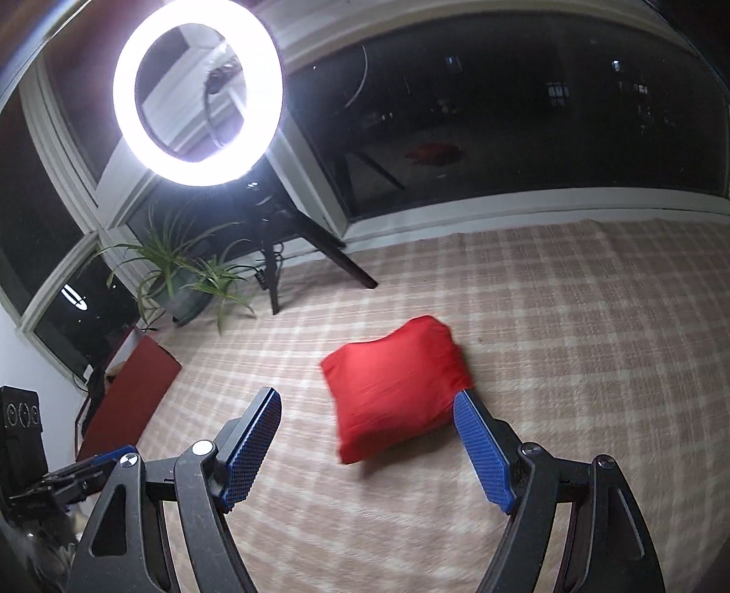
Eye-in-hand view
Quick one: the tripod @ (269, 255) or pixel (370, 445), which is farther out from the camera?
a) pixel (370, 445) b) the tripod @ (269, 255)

b)

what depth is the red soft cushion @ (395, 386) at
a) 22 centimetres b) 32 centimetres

a)

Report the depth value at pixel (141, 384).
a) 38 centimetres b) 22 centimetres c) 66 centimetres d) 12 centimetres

a)

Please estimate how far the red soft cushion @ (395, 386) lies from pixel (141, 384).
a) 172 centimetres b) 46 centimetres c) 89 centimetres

b)

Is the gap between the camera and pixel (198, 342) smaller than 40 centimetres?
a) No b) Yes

a)

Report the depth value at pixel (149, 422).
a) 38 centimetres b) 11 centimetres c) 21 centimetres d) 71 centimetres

a)

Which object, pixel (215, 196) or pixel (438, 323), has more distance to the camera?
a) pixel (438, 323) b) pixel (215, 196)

b)

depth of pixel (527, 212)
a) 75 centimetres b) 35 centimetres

b)

